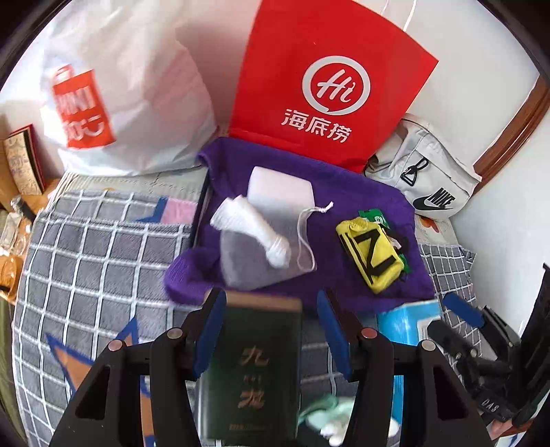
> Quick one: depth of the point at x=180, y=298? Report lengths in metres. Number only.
0.180
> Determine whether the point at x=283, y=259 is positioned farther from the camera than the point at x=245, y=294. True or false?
true
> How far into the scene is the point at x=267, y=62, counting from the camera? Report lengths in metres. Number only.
0.175
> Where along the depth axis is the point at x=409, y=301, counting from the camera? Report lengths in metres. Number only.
0.205
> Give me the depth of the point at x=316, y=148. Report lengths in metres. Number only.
0.286
